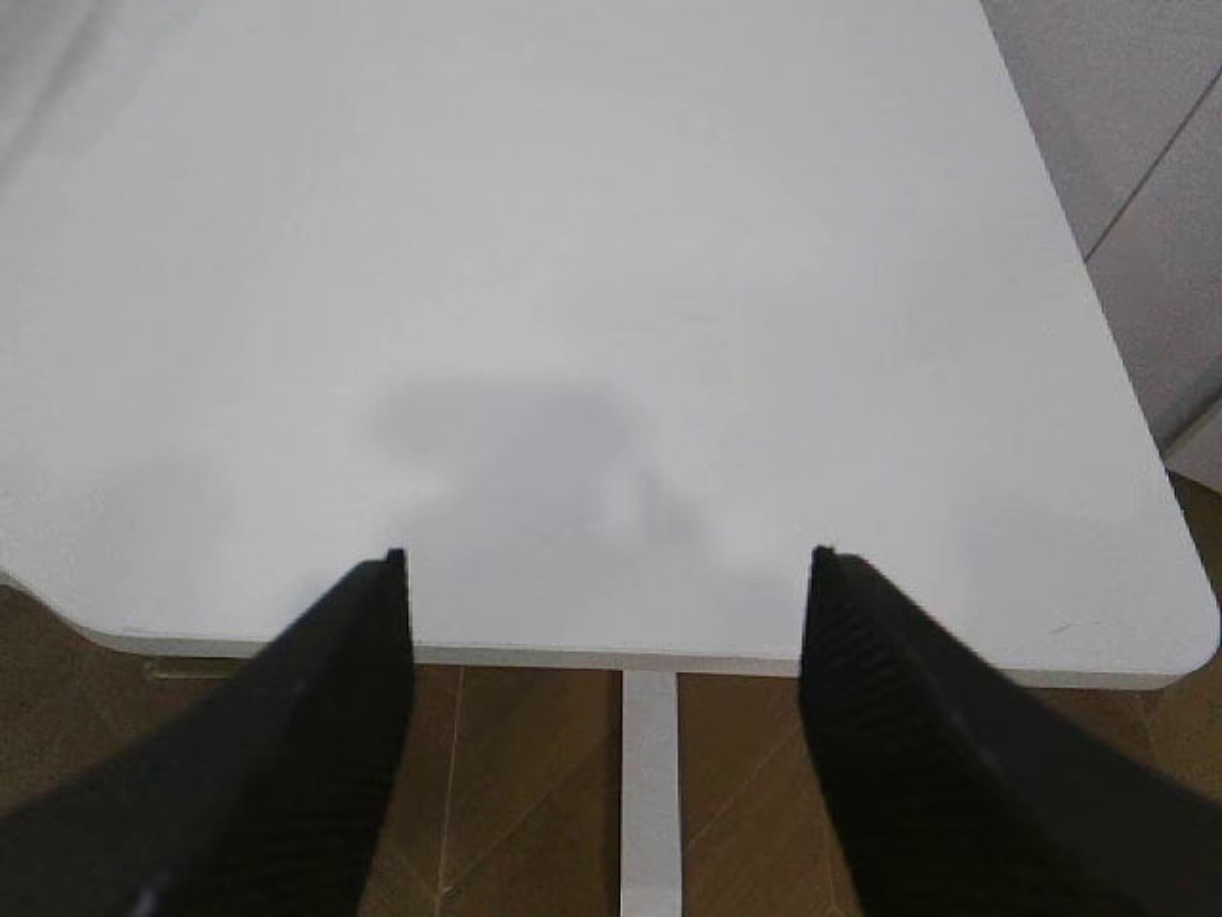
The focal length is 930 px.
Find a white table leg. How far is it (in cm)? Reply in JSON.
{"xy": [650, 795], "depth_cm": 109.3}
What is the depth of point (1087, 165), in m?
0.925
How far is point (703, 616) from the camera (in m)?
0.328
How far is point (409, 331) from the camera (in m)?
0.386
